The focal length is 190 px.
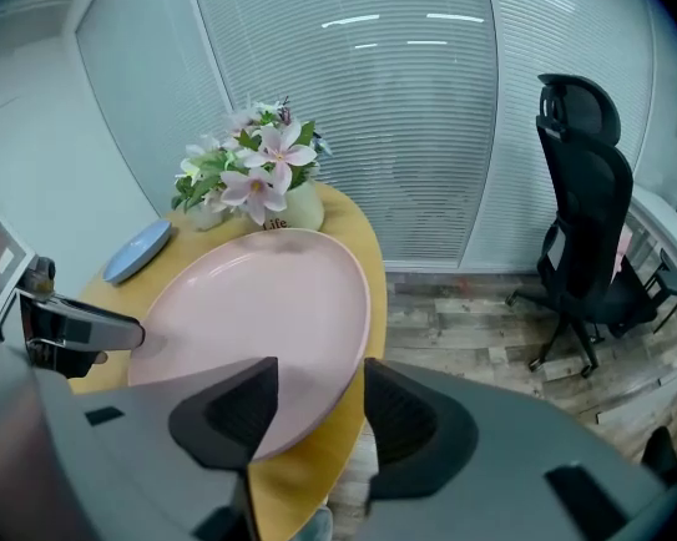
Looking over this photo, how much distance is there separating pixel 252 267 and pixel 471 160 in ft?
3.018

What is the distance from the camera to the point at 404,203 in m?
0.858

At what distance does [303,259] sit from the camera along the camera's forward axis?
223 mm

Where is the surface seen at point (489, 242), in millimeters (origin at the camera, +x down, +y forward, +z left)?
(-152, 905, -839)

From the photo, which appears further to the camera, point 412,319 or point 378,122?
point 412,319

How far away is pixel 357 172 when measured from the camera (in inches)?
30.83

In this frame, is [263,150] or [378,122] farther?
[378,122]

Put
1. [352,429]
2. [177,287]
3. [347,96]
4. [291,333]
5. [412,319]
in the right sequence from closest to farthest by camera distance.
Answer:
1. [352,429]
2. [291,333]
3. [177,287]
4. [347,96]
5. [412,319]

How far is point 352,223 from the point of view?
0.945 ft

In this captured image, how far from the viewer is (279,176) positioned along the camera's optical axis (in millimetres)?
177

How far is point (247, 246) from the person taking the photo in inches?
9.45

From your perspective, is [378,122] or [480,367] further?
[480,367]

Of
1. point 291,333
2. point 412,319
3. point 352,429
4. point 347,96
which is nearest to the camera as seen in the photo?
point 352,429

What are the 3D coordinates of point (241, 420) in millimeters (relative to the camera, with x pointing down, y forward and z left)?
(61, 58, 37)

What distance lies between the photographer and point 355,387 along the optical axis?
0.130 meters

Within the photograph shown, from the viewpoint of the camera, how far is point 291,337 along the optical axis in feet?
0.528

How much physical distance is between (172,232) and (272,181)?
1.616 feet

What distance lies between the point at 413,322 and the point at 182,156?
1580 mm

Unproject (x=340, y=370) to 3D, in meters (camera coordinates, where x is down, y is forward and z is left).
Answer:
(0.068, 0.119, -0.003)

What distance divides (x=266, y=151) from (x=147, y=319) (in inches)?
9.29

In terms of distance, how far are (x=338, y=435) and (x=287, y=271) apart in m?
0.174

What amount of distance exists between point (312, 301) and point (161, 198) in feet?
5.264

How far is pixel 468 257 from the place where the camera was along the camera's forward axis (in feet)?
3.295
